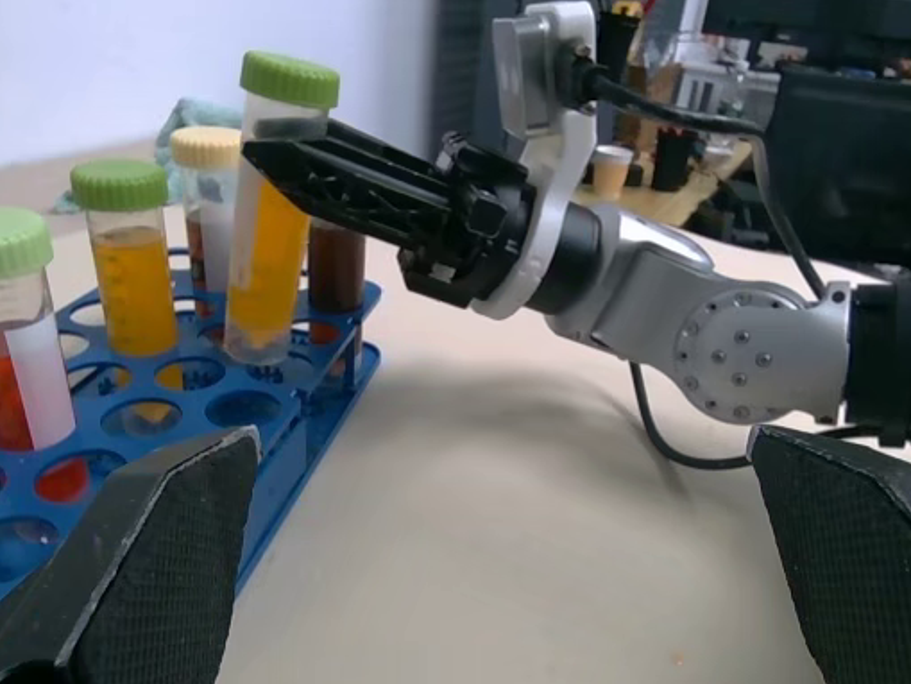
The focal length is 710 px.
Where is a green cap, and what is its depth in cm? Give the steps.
Location: (280, 77)
Edges: (243, 69), (339, 91)
Span in pixels = √((339 − 243)² + (91 − 69)²) = 98 px
Real span ≈ 3.3 cm
Depth = focal length × real span ÷ span in pixels = 710 × 3.3 ÷ 98 = 23.9 cm
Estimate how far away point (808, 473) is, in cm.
8.6
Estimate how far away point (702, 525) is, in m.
0.29
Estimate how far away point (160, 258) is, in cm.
28.3
